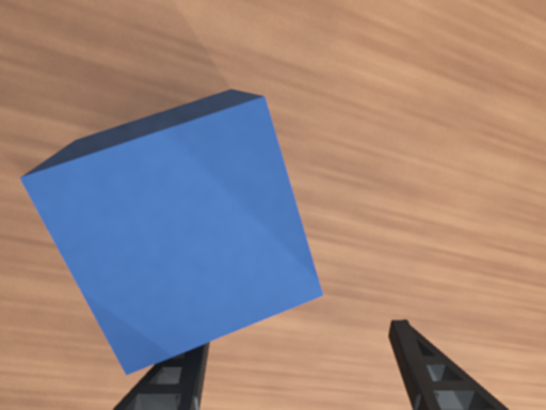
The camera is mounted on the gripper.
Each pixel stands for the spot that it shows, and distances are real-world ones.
point 7,395 to point 69,128 straight line: 10.5 centimeters
camera range to point 442,177: 17.4 centimeters
farther from camera (the block at 178,225 vs point 503,177): point 503,177
point 228,328 depth: 10.8 centimeters
